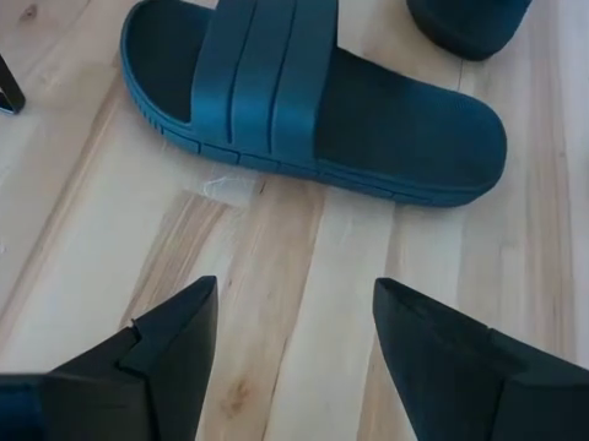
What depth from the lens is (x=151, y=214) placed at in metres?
0.214

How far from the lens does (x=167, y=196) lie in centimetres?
22.0

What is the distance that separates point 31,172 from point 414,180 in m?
0.215

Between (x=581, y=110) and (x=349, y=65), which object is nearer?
(x=349, y=65)

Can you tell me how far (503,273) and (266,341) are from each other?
0.155 meters

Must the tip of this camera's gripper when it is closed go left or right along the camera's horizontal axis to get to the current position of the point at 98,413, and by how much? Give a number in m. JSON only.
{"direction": "left", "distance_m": 0.023}

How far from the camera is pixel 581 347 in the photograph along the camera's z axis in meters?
0.252

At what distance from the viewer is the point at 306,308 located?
0.717 ft

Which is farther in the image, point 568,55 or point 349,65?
point 568,55

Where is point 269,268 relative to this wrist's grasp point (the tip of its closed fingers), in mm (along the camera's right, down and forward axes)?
(-15, 7, 111)

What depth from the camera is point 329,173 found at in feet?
0.744

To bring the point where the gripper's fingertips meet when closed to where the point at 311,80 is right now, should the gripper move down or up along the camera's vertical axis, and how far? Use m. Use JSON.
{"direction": "up", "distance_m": 0.089}

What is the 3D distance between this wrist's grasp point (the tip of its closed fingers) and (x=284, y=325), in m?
0.109

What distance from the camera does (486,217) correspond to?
0.878 feet

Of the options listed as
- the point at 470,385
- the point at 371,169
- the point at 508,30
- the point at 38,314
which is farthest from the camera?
the point at 508,30

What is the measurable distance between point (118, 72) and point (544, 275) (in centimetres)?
29.6

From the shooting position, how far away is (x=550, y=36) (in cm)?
34.5

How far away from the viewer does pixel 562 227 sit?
279 millimetres

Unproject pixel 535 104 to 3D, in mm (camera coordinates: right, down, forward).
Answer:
(180, -87, 313)

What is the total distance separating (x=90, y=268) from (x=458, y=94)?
248mm

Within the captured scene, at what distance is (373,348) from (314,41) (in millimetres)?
165

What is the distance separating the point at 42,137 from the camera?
21.3 cm

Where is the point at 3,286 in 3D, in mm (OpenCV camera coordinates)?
(-145, 33, 184)

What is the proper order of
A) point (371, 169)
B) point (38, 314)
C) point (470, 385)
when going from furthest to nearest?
1. point (371, 169)
2. point (38, 314)
3. point (470, 385)

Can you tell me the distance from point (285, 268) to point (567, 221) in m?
0.200

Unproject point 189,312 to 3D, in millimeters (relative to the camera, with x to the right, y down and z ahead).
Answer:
(-22, 19, 79)

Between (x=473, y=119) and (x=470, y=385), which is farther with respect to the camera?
(x=473, y=119)
